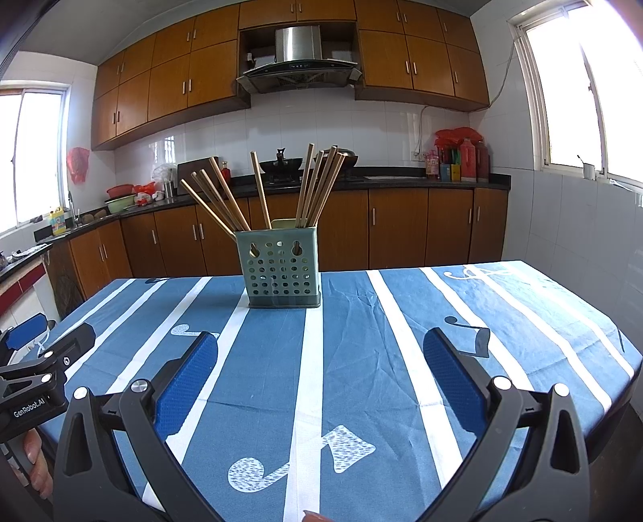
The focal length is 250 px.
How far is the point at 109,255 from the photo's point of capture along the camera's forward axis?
54.02 inches

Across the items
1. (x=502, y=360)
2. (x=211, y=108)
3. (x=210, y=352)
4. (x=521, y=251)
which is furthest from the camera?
(x=211, y=108)

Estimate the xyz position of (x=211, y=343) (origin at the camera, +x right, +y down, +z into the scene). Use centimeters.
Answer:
(-5.1, 3.8, 10.2)

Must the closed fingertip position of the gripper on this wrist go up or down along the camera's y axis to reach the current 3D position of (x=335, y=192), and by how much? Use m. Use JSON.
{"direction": "up", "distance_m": 0.457}

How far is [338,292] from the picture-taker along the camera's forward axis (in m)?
0.483

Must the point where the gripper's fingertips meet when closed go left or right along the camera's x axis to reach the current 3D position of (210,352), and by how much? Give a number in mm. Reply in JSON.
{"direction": "left", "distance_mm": 52}

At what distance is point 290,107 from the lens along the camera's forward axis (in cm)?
180.2

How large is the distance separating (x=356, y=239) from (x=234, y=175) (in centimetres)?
121.7

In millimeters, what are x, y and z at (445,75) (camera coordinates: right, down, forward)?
(979, -1462, 1365)

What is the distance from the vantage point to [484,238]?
161.7 centimetres

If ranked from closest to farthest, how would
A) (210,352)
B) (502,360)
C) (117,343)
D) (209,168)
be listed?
(210,352), (502,360), (117,343), (209,168)

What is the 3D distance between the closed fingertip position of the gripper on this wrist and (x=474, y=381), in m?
0.082

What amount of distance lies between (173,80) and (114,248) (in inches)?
55.93

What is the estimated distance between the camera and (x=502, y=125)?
1369mm

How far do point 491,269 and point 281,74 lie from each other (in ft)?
5.737

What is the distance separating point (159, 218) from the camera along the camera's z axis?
4.953ft

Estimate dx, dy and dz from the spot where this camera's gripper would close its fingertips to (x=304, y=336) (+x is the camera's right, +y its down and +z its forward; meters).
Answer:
(-0.027, 0.076, 0.227)

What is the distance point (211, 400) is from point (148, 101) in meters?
2.270

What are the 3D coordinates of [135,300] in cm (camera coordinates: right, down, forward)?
(-43.4, 9.3, 45.3)

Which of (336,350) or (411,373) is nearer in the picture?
(411,373)

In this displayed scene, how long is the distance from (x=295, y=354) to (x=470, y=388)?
11.04 inches

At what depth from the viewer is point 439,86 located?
4.616 feet

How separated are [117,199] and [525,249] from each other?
11.318ft

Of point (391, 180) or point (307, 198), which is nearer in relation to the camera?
point (307, 198)

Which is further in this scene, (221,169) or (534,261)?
(221,169)

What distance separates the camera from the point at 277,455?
175 millimetres

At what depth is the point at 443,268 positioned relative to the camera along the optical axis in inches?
21.96
